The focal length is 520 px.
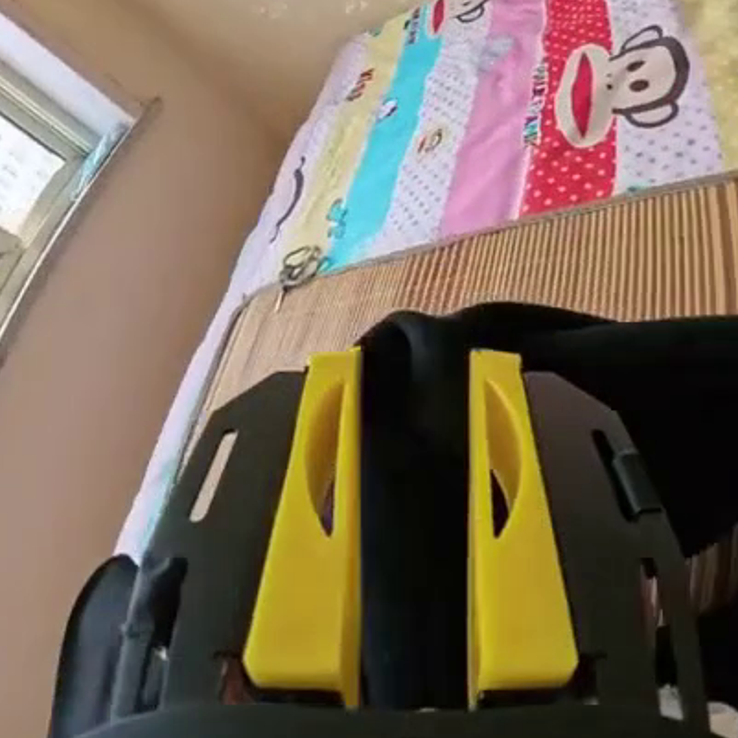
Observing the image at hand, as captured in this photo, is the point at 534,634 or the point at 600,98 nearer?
the point at 534,634

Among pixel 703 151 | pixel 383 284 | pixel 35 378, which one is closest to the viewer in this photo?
pixel 703 151

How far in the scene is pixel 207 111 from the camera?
1.39m

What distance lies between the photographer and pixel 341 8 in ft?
3.66

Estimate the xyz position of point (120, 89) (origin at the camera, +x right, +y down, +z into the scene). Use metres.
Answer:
(-0.691, -0.758, 1.214)

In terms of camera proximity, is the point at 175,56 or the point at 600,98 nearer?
the point at 600,98

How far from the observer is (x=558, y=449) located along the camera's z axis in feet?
0.29

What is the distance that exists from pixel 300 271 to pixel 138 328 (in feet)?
2.15

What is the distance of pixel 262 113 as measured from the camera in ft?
4.93

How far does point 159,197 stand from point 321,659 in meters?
1.44

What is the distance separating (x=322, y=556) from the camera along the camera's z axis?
2.90 inches

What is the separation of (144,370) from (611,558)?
1301 mm

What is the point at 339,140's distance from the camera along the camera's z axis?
931mm

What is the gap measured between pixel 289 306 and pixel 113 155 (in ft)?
2.82

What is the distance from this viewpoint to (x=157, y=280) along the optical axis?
127.0 cm

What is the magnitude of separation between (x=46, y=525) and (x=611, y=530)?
49.92 inches

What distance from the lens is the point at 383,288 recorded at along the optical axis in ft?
2.04

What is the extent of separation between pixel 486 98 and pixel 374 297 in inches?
13.97

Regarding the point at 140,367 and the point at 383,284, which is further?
the point at 140,367

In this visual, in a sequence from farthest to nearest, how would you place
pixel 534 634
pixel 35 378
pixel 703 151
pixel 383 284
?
pixel 35 378 > pixel 383 284 > pixel 703 151 > pixel 534 634

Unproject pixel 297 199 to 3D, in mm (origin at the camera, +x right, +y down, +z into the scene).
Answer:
(-134, -309, 917)

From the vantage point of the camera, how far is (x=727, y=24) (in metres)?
0.44

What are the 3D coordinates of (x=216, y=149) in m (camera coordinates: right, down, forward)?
(-0.452, -0.634, 1.401)
